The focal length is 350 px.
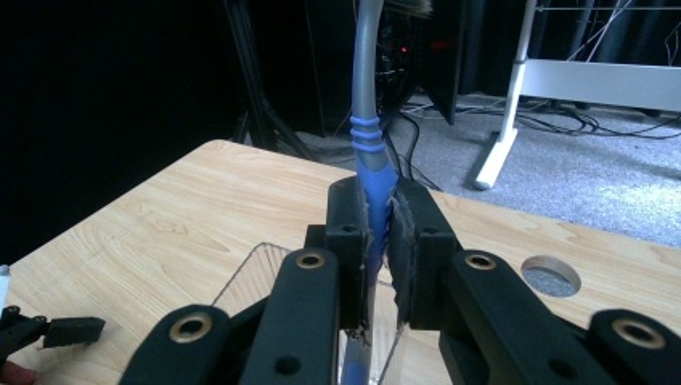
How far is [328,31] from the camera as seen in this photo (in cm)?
141.1

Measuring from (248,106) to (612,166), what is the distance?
1521mm

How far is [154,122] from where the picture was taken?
1.167 metres

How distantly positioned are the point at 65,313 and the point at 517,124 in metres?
1.872

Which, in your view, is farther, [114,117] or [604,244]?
[114,117]

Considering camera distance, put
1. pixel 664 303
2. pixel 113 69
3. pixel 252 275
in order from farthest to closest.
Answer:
pixel 113 69 → pixel 664 303 → pixel 252 275

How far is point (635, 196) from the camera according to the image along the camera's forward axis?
4.095 ft

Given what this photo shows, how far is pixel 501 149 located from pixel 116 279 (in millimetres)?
1526

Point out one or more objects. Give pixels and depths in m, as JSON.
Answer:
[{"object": "toothbrush", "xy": [370, 161], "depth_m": 0.096}]

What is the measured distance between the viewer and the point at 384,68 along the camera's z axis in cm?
174.9

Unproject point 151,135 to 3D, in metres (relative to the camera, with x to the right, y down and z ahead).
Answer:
(-0.629, -0.194, 1.165)

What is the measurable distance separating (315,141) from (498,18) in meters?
1.088

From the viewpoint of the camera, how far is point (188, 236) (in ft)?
1.389

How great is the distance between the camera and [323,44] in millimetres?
1447

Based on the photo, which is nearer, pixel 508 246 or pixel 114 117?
pixel 508 246

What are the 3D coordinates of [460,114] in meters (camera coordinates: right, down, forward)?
(0.662, -0.431, 1.902)

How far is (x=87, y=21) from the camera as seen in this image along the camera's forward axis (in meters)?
0.921

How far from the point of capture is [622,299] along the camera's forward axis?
301 mm
